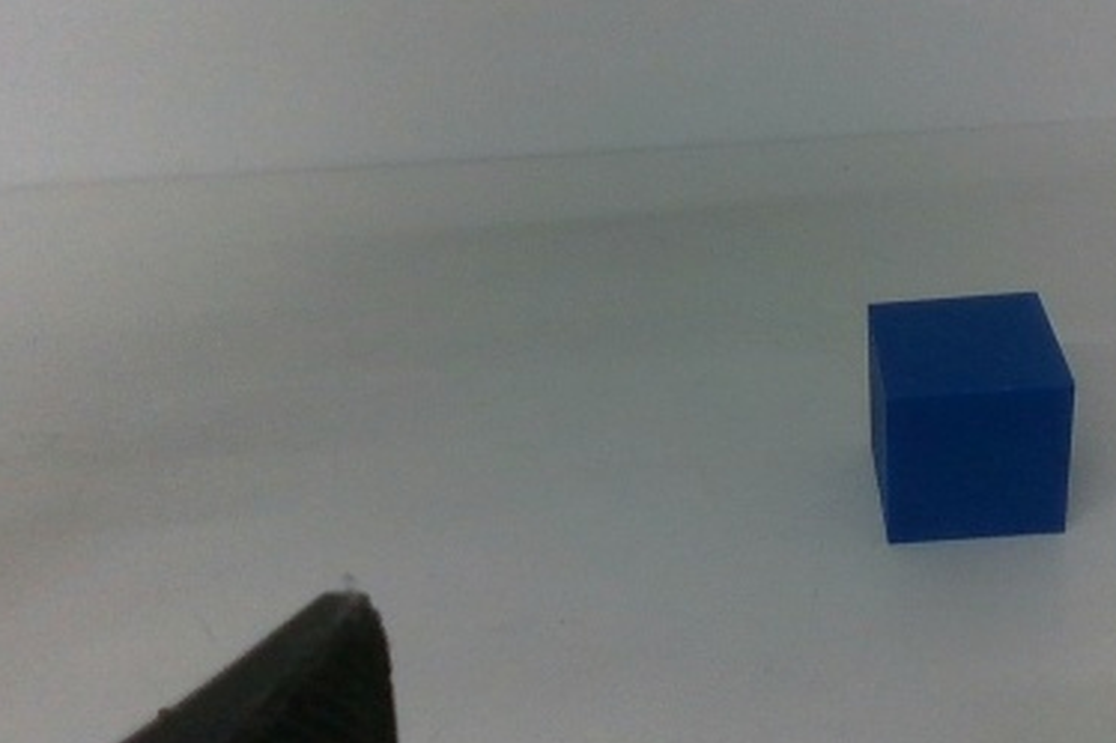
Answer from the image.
Before I do anything, I need to know how wide the blue cube at column 974, row 410 is. Answer in m. Digits only. 0.053
Give me the range from the camera to the blue cube at column 974, row 410. Answer in m. Digits only. 0.358
